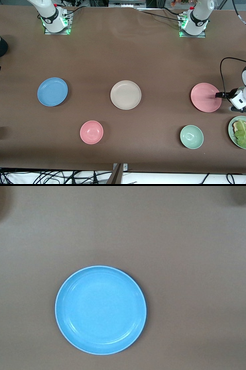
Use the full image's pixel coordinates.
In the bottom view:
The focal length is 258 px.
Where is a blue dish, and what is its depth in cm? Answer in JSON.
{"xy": [100, 310], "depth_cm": 57.2}
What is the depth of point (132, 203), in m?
0.538
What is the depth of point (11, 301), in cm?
57.8
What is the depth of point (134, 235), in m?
0.548
